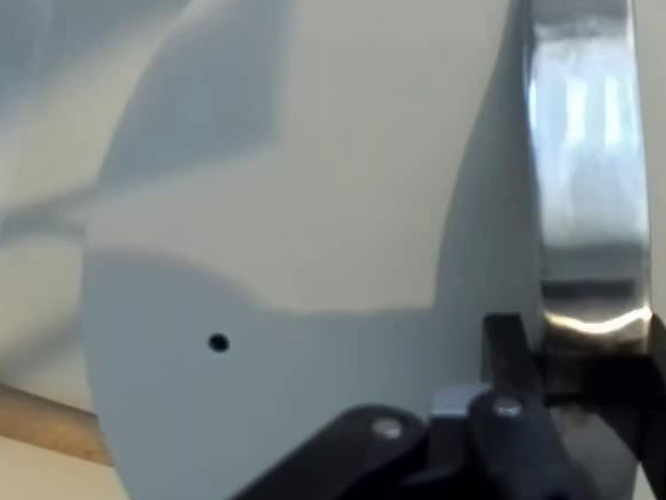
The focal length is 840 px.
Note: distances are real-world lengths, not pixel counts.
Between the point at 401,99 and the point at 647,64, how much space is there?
52 millimetres

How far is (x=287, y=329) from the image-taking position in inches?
7.32

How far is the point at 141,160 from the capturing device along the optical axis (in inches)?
7.15

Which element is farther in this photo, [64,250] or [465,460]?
[64,250]

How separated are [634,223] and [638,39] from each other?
1.71 inches

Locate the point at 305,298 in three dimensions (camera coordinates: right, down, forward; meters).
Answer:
(-0.006, 0.011, 0.184)

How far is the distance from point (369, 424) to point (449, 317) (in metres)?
0.068

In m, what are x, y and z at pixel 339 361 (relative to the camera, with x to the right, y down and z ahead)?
(0.002, 0.025, 0.186)

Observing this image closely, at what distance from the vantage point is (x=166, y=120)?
18.0 cm

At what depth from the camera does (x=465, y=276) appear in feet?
0.593

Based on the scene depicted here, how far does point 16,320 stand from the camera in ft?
1.024

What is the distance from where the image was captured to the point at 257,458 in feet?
0.626

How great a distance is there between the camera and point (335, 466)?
0.361 feet

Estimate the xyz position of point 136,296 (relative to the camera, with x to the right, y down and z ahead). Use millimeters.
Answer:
(-42, 10, 187)

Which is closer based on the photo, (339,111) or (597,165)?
(597,165)

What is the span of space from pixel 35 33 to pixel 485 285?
0.610ft

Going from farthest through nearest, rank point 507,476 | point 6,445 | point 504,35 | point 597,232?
point 6,445 → point 504,35 → point 597,232 → point 507,476

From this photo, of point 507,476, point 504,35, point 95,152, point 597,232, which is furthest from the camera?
point 95,152

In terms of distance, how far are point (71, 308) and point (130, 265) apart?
0.136 metres

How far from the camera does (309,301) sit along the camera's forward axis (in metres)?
0.185

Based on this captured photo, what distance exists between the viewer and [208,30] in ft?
0.579

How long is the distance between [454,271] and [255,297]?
0.144 feet

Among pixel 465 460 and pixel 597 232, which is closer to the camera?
pixel 465 460
